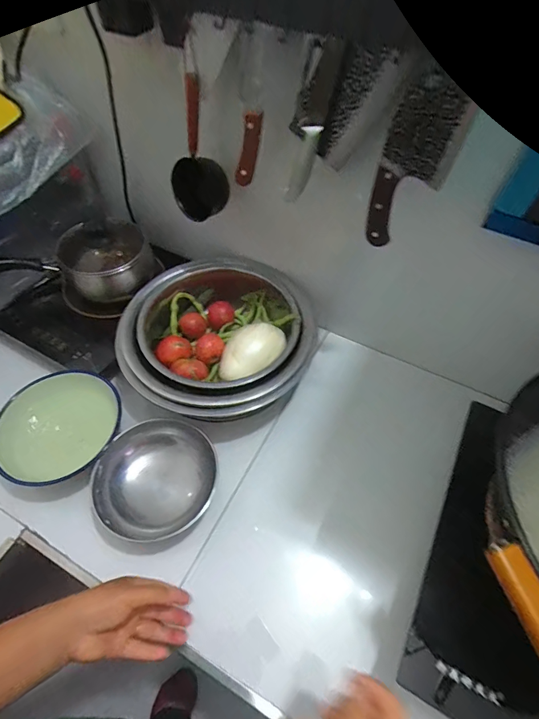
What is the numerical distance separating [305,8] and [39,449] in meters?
0.741

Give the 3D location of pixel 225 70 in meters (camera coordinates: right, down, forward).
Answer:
(-0.057, -0.370, 0.483)

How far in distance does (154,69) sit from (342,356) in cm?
58.0

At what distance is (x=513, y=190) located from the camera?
0.414 metres

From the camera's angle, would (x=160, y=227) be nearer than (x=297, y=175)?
No

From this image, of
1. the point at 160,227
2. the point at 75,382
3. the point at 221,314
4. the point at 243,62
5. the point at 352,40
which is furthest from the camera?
the point at 160,227

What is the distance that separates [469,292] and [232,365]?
478 mm

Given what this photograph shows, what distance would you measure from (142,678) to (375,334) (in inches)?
44.00

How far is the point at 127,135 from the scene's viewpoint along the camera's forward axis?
0.661 m

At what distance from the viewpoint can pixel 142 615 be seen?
45.6 centimetres

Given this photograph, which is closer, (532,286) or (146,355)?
(146,355)

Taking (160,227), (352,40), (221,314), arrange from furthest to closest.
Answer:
(160,227)
(221,314)
(352,40)

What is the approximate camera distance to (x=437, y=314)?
0.763 meters

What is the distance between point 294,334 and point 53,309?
61.4 cm

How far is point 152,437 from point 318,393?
12.56 inches

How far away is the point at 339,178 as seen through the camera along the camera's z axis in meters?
0.541

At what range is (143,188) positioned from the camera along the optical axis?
2.652ft

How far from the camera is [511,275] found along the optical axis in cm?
69.8

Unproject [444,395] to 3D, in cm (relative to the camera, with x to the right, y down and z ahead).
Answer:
(33.9, 6.9, 73.3)

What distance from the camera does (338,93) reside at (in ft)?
1.443

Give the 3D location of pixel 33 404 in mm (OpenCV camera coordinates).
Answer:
(-411, 79, 658)

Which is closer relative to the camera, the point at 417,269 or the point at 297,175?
the point at 297,175

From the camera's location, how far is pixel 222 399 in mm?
604
